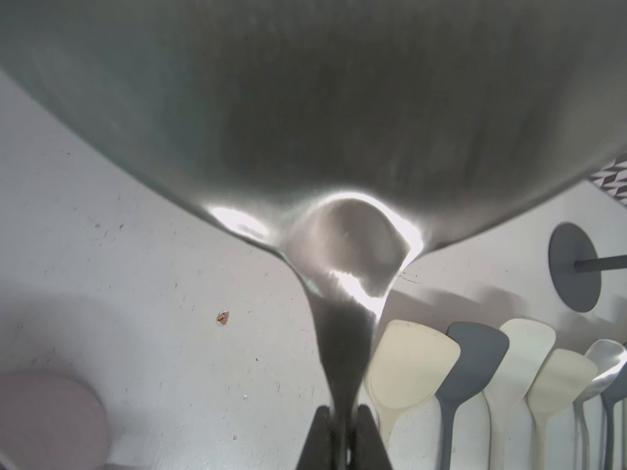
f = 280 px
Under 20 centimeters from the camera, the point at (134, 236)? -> no
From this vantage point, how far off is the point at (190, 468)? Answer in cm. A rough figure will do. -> 23 centimeters
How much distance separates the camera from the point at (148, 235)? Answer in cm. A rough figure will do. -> 25 centimeters
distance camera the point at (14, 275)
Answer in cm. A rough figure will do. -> 22 centimeters
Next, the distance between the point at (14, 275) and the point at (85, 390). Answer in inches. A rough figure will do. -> 4 inches
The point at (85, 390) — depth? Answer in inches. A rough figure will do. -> 8 inches
